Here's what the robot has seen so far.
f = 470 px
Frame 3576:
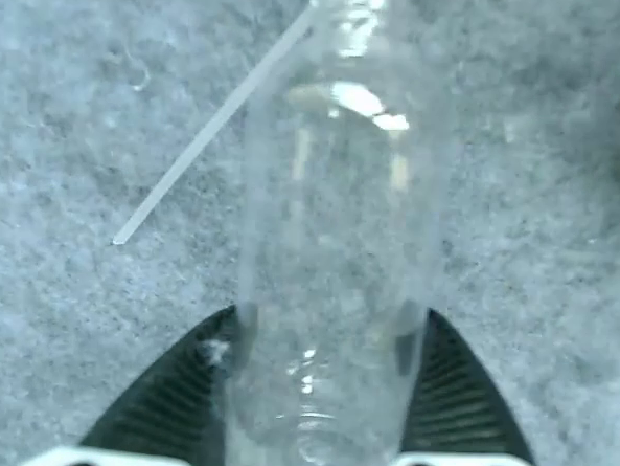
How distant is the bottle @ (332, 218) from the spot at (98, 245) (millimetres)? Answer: approx 69 millimeters
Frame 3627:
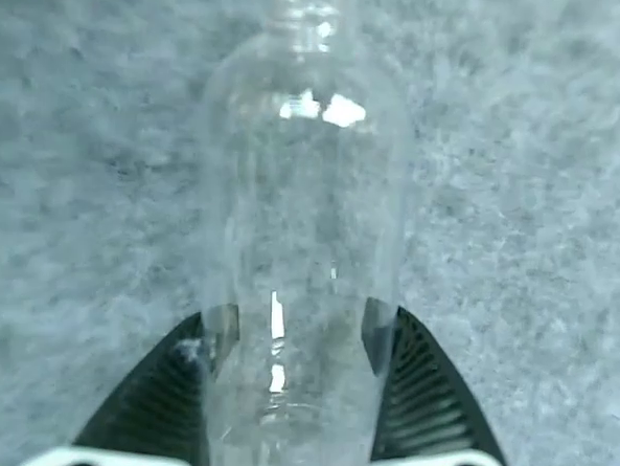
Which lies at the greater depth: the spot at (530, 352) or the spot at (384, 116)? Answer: I think the spot at (530, 352).
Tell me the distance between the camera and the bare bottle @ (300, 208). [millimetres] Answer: Approximately 115 millimeters.
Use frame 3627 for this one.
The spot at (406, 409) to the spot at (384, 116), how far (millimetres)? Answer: It's about 64 millimeters.
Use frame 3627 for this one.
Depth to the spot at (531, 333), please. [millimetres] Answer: Around 130 millimeters.
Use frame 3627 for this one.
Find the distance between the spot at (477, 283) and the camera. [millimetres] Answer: That's 125 millimeters.
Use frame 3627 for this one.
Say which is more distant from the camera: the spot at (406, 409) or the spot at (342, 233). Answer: The more distant is the spot at (342, 233).
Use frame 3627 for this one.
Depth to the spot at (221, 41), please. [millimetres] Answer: It's roughly 103 millimeters from the lens.
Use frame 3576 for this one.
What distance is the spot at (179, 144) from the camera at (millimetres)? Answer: Estimated at 124 millimeters.
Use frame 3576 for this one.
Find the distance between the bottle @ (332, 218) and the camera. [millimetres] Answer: Depth: 111 millimeters.
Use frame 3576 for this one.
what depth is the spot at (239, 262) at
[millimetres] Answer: Maybe 128 millimeters.
